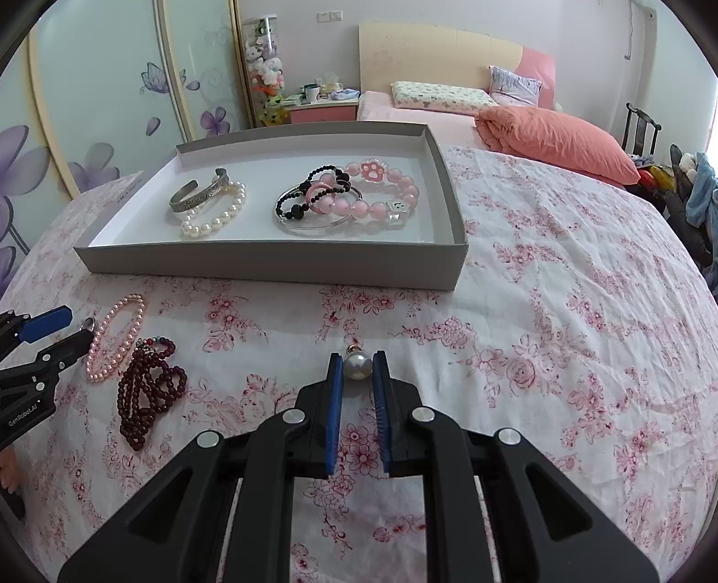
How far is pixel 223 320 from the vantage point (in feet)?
0.485

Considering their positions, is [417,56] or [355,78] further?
[355,78]

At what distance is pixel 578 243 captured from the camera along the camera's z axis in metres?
0.182

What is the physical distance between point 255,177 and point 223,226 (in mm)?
81

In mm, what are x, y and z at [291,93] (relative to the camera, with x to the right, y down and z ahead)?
(-501, -1478, 1679)

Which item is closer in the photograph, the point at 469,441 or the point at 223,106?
the point at 469,441

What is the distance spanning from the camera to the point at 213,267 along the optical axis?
156 millimetres

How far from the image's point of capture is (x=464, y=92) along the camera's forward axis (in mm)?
1375

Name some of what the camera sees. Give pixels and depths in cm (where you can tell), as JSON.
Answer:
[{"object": "pearl earring", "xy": [357, 363], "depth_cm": 12.0}, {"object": "grey tray", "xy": [277, 267], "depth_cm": 15.1}, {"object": "orange quilt", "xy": [555, 137], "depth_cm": 73.3}, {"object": "pink bead bracelet", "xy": [382, 196]}, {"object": "pink floral cloth", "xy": [564, 315], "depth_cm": 14.0}]

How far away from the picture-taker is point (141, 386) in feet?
0.365

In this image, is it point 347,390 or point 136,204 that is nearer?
point 347,390

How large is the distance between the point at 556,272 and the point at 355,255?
0.143 metres

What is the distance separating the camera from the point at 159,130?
94.5 cm

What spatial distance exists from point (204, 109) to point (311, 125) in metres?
1.578

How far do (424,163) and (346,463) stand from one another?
254 millimetres

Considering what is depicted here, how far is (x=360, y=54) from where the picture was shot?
141.7cm

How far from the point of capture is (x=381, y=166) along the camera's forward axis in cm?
21.7

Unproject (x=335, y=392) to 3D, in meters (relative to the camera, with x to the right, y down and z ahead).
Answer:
(-0.008, 0.033, 0.088)
